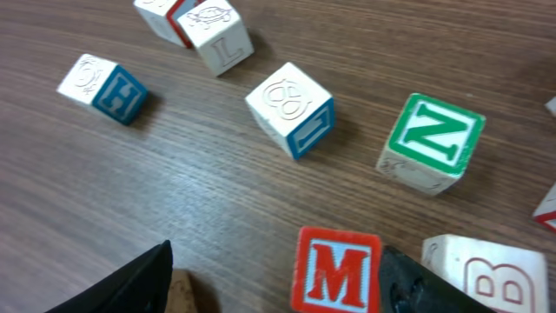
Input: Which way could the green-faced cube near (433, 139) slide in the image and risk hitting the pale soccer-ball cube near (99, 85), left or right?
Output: left
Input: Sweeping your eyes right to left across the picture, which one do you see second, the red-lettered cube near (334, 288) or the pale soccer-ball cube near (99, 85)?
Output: the pale soccer-ball cube
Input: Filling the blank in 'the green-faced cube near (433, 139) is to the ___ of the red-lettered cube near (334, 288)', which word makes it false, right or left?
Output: left
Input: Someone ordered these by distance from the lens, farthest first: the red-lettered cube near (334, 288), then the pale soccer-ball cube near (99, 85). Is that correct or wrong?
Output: wrong
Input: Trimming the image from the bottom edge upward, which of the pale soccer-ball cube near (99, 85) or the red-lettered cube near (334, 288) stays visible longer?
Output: the pale soccer-ball cube
